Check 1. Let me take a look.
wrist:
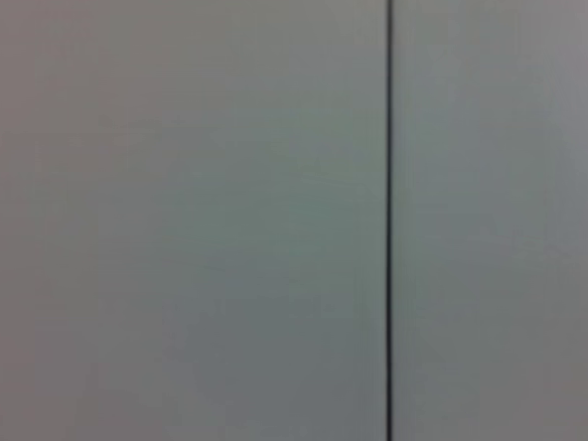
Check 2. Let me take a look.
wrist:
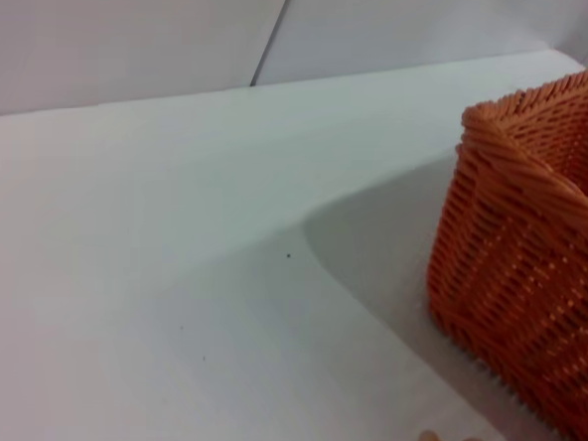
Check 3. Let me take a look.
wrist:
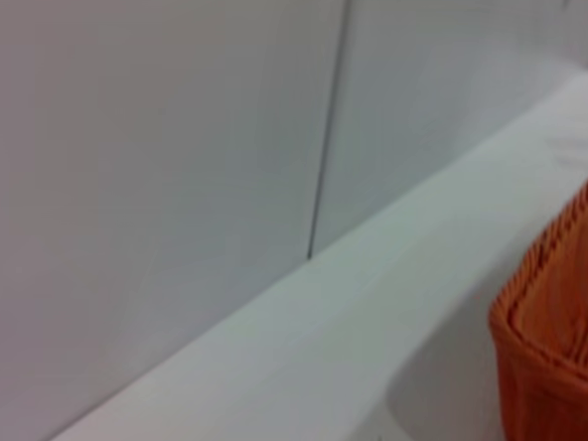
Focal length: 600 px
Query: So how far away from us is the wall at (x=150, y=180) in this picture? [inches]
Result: 11.8 in
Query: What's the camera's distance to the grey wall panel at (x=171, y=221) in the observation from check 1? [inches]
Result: 15.3 in
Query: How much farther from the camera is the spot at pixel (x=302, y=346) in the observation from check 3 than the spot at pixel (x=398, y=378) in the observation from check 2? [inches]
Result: 5.3 in
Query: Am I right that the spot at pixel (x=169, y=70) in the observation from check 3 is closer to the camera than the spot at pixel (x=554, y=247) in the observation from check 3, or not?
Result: yep
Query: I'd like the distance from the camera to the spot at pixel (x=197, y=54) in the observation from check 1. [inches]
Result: 15.7 in
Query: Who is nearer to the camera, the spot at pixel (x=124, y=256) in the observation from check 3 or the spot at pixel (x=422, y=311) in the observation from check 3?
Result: the spot at pixel (x=124, y=256) in the observation from check 3
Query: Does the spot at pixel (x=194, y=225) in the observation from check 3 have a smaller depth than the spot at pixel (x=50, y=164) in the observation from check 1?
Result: yep
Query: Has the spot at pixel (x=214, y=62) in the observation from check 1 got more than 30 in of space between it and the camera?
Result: nope
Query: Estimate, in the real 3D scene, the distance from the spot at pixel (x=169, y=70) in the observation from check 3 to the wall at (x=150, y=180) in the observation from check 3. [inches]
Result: 2.2 in
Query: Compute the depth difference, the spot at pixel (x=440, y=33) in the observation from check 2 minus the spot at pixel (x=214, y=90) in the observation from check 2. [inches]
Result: 6.9 in
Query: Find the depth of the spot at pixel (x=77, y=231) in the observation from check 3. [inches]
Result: 10.9 in
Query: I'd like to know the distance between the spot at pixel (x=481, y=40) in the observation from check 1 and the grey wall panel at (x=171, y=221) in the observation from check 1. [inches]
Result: 9.3 in
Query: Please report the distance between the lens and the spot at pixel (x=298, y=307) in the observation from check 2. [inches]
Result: 10.3 in
